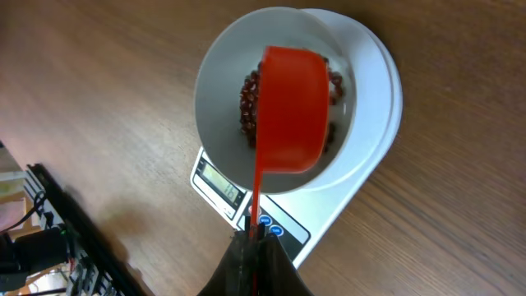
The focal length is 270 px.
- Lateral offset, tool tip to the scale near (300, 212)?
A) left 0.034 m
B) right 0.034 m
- B
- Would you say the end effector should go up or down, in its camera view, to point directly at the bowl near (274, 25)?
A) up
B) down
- A
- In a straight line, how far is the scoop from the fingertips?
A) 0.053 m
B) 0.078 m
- A
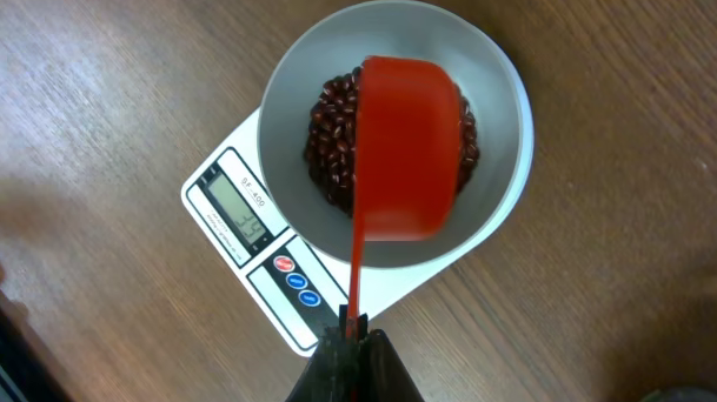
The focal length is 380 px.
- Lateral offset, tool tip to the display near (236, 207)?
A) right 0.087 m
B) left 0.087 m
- B
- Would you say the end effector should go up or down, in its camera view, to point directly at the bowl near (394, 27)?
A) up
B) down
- A
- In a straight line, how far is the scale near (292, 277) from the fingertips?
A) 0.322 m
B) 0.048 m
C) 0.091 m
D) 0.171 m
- D
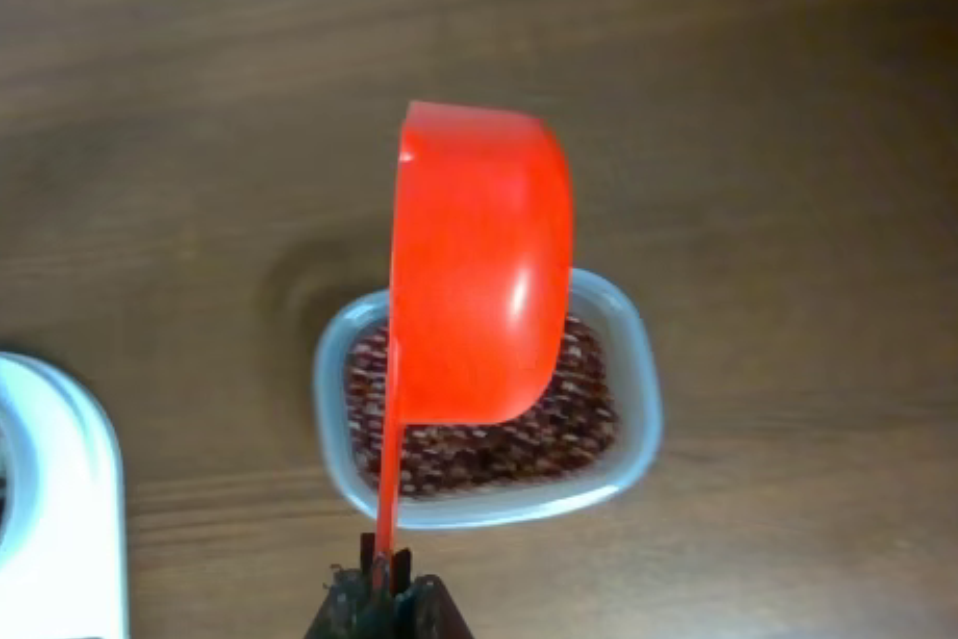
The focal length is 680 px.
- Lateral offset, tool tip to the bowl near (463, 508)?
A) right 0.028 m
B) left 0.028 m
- A
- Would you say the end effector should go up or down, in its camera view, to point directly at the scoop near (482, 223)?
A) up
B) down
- A
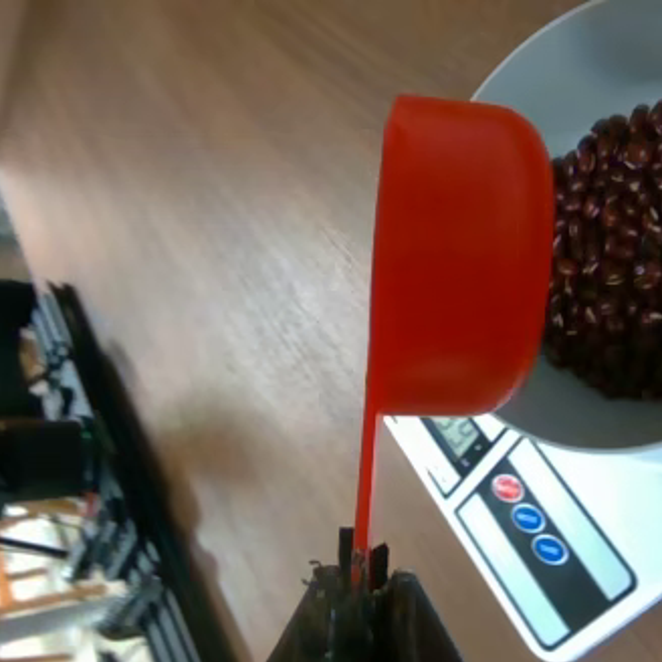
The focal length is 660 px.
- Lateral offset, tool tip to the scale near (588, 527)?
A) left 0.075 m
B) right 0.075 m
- B
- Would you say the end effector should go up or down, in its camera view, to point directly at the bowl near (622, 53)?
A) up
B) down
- A
